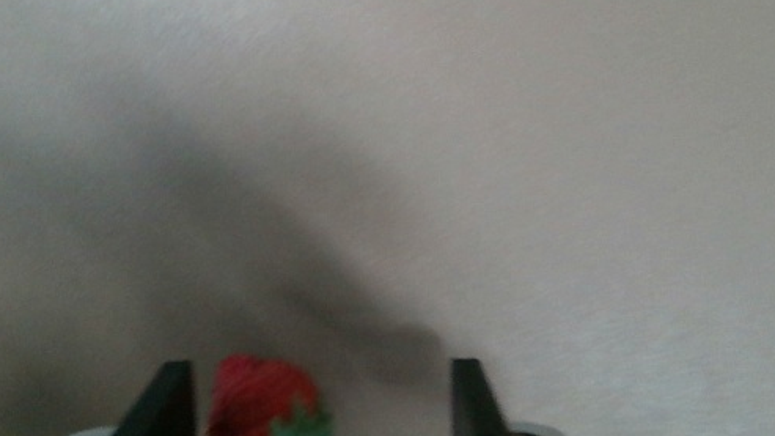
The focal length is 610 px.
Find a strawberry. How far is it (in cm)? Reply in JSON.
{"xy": [269, 425], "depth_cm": 15.6}
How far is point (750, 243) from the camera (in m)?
0.169
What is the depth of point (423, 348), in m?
0.171
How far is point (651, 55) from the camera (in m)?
0.181
